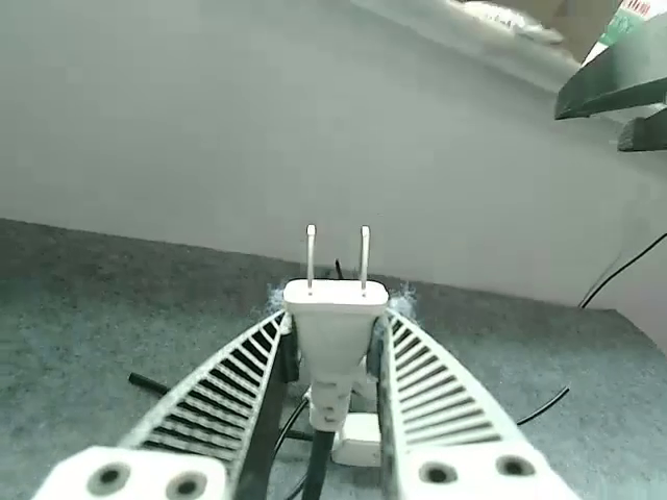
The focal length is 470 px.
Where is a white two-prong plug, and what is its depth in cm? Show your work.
Position in the image: (335, 313)
Endpoints: (285, 307), (369, 338)
Size in the image = √((369 − 285)² + (338 − 307)²) = 90 px
True size ≈ 2.4 cm
Distance = focal length × true size / size in the image = 470 × 2.4 / 90 = 12.5 cm
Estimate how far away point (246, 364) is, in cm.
10.6
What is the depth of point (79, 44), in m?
0.335
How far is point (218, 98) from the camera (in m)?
0.385
